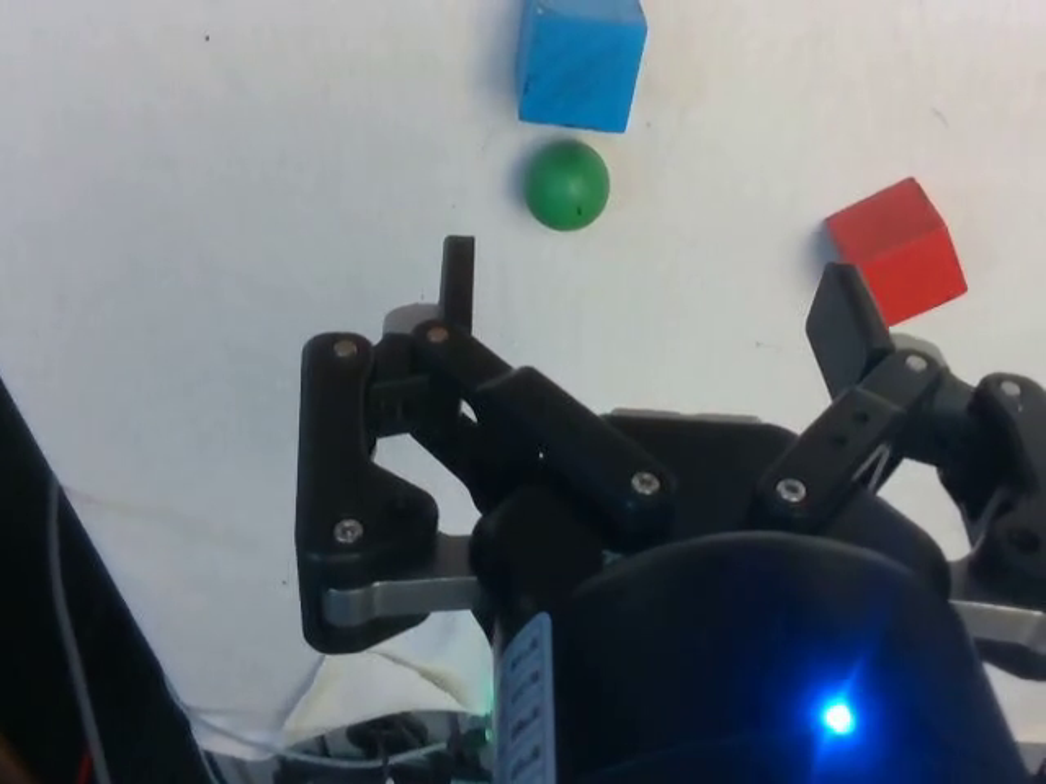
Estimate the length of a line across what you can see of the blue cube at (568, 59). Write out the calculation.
Actual span ≈ 5.2 cm
Edges: (519, 53), (638, 68)
Span in pixels = √((638 - 519)² + (68 - 53)²) = 120 px
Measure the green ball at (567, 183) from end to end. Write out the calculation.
Actual span ≈ 4.2 cm
Edges: (567, 141), (567, 229)
Span in pixels = 229 - 141 = 88 px
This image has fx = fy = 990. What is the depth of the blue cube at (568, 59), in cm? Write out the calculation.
Distance = focal length · actual span / span in pixels = 990 · 5.2 / 120 = 42.9 cm
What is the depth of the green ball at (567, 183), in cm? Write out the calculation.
Distance = focal length · actual span / span in pixels = 990 · 4.2 / 88 = 47.2 cm
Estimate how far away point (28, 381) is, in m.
0.60
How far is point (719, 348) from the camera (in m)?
0.60
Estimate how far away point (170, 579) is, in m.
0.73
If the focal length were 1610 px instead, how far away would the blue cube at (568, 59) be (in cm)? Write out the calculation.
Distance = focal length · actual span / span in pixels = 1610 · 5.2 / 120 = 69.8 cm
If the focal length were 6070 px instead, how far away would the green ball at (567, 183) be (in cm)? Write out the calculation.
Distance = focal length · actual span / span in pixels = 6070 · 4.2 / 88 = 289.7 cm
